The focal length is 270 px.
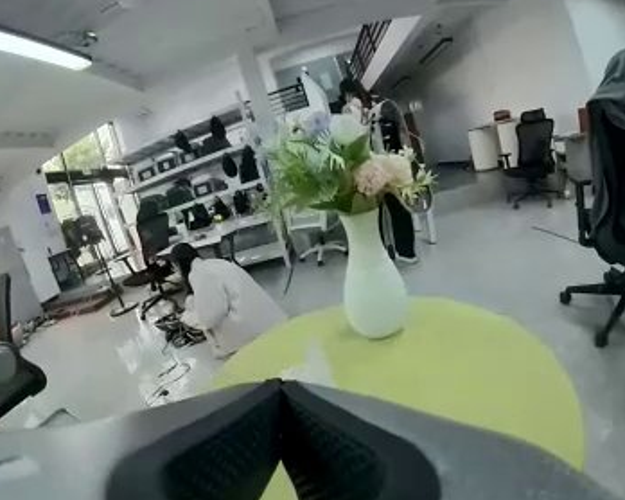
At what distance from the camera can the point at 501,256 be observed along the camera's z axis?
1910 mm

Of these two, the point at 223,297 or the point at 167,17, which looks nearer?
the point at 223,297

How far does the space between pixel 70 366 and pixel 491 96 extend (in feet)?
20.585

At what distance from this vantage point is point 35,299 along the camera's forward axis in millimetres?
3457

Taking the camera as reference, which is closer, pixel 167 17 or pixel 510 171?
pixel 167 17

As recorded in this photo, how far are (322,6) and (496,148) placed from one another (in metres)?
3.393

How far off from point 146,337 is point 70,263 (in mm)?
4602

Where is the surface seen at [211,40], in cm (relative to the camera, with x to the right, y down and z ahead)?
(-114.8, -251.1, 261.9)

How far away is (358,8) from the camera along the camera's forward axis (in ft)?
8.735

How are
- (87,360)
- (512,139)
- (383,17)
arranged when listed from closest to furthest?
(87,360) < (383,17) < (512,139)

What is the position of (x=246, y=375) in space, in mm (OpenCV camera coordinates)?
(-101, 199, 399)

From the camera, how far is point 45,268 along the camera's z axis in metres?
3.903

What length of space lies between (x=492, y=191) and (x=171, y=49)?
451.9 cm

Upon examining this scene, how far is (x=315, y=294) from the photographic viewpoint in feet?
7.081

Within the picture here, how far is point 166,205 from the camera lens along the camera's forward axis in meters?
2.929

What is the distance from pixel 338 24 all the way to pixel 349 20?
0.141 m

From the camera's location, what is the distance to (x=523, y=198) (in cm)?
292.8

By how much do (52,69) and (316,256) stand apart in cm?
354.7

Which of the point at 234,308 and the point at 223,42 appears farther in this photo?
the point at 223,42

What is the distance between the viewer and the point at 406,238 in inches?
89.49

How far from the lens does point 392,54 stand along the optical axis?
13.378 feet

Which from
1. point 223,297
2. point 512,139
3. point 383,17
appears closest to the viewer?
point 223,297

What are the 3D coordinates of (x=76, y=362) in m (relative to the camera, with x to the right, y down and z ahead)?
(-2.119, 1.036, 1.825)
